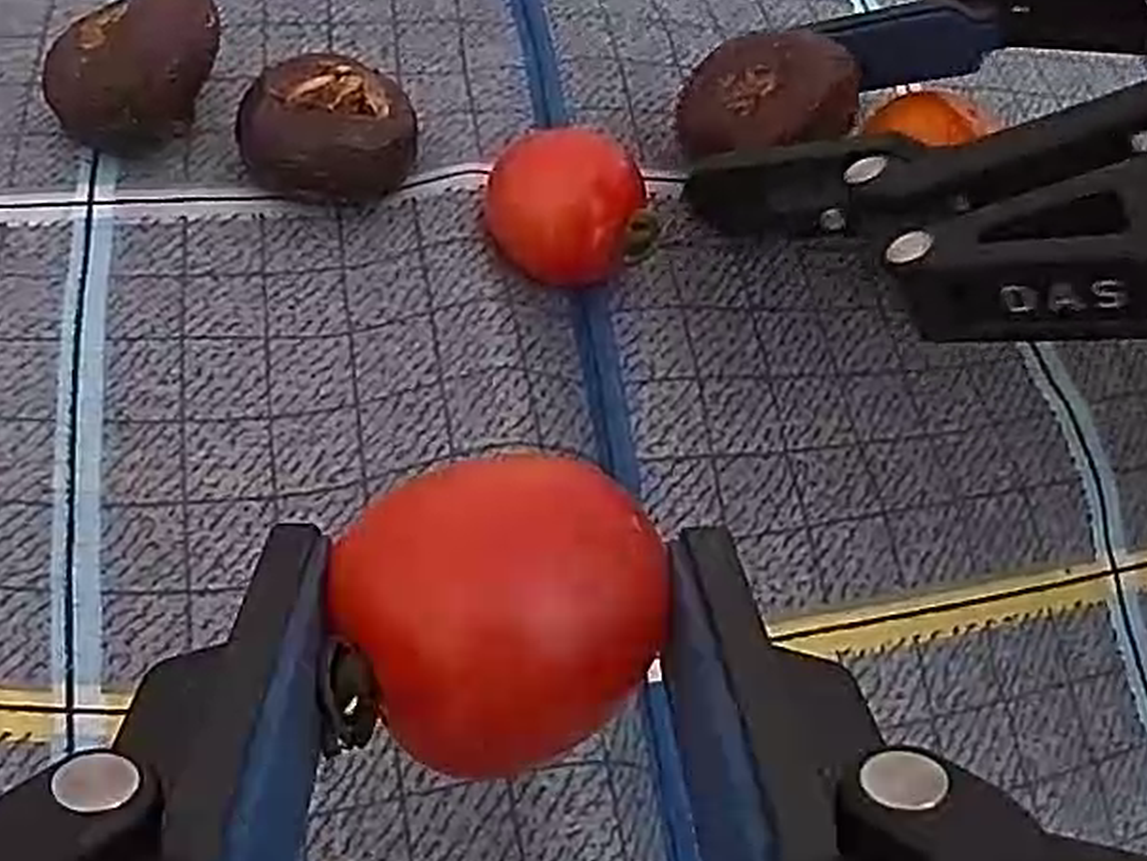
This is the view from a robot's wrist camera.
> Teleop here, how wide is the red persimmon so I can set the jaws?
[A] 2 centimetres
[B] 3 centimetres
B
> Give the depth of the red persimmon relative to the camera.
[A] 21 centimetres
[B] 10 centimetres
B
